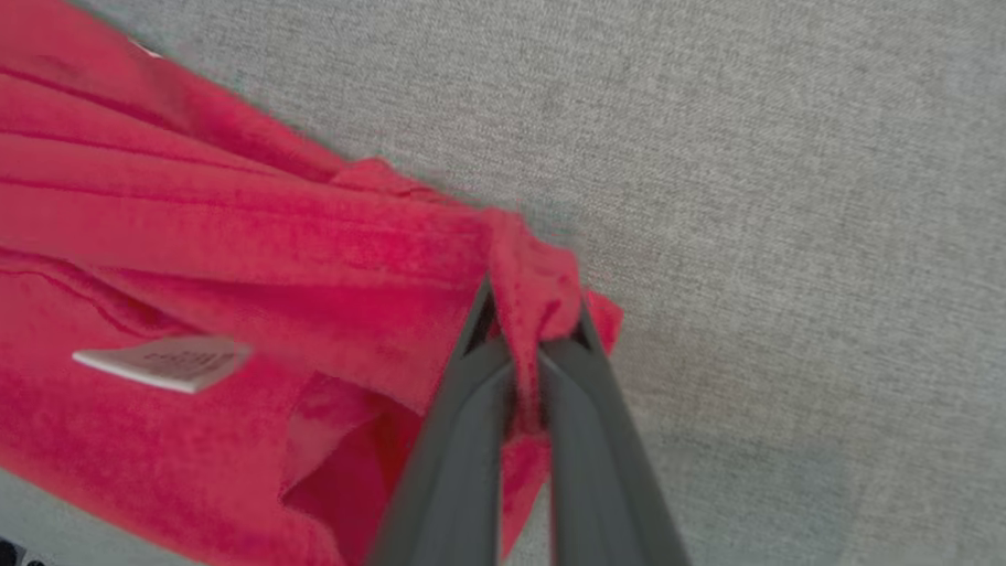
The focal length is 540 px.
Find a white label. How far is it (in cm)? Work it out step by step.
Pixel: (169, 360)
Edges: (83, 365), (244, 365)
Apparent span = 244 - 83 = 161 px
True span ≈ 4.3 cm
Distance from the camera = focal length · true span / apparent span = 540 · 4.3 / 161 = 14.4 cm
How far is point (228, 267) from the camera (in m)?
0.127
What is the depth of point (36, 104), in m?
0.138
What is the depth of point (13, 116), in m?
0.138
